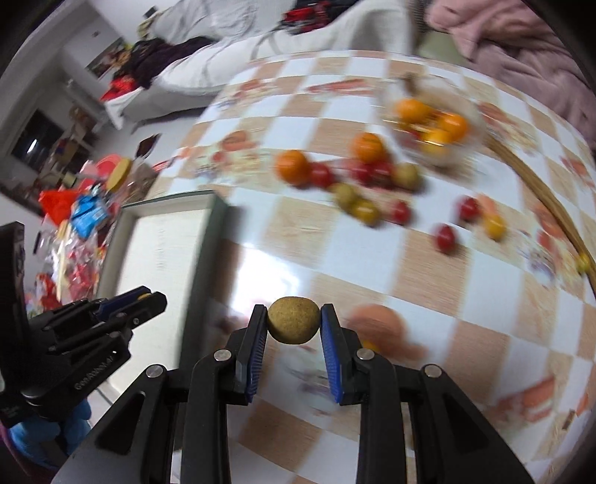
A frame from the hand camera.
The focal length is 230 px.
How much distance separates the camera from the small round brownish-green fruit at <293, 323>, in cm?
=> 10.4
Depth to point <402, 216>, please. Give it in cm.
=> 17.7
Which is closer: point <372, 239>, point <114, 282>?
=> point <372, 239>
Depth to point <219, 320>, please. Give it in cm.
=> 21.2
